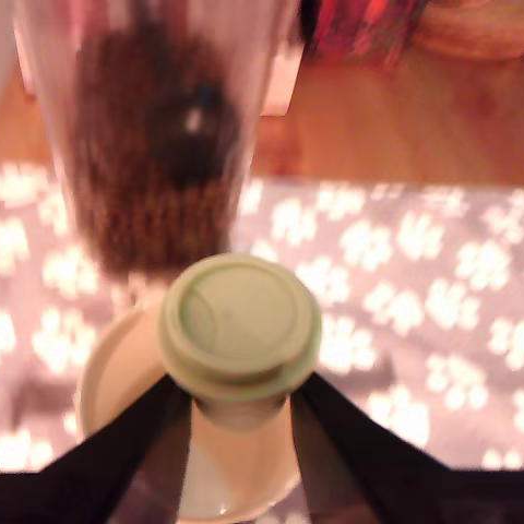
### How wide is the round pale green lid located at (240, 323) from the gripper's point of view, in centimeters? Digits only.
3.3

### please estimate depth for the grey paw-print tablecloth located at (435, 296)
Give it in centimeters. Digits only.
29.6

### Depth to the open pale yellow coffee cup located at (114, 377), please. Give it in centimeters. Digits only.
18.6

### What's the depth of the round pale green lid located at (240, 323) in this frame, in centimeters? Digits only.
10.0

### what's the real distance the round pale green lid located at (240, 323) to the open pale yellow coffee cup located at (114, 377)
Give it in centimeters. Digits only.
10.0

